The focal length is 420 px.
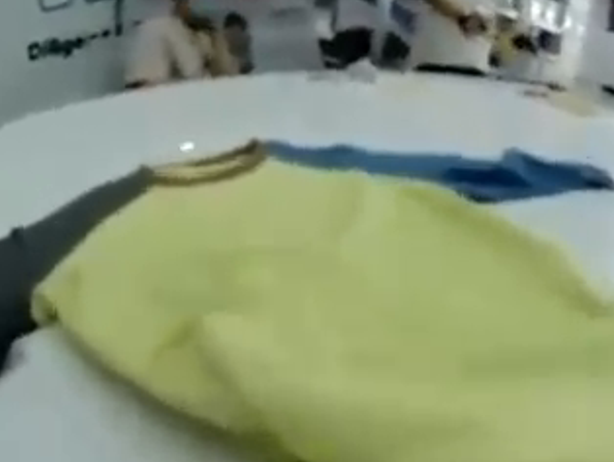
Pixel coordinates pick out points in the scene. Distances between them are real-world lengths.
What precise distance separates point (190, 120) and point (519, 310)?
0.535 metres

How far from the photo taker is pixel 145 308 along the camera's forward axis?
0.657 feet

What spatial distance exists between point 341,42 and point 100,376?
258.7 cm

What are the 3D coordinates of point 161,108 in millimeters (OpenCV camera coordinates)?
(-264, -221, 693)

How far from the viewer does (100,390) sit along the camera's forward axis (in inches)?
6.41

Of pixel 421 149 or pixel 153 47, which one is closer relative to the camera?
pixel 421 149

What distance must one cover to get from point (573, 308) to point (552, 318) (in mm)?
22

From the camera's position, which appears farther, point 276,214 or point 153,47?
point 153,47

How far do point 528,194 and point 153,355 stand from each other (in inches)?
14.25

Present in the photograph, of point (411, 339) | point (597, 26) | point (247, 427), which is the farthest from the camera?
point (597, 26)

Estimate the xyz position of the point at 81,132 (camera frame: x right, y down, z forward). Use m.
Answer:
(-0.370, -0.168, 0.594)

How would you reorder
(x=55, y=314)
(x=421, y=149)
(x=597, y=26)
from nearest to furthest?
(x=55, y=314) < (x=421, y=149) < (x=597, y=26)

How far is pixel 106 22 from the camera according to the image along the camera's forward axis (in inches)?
82.33

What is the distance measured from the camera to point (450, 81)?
1201mm

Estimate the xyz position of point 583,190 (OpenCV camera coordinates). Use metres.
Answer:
(0.318, -0.057, 0.408)

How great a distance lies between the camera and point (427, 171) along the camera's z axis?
392 mm

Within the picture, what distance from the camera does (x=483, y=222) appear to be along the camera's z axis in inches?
11.08

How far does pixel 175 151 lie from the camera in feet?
1.498

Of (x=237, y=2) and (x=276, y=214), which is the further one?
(x=237, y=2)

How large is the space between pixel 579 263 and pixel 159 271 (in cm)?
29.2

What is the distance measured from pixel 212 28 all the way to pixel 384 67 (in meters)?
1.421

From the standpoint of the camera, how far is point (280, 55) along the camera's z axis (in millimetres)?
2142

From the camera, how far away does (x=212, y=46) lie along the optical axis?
148.5 cm
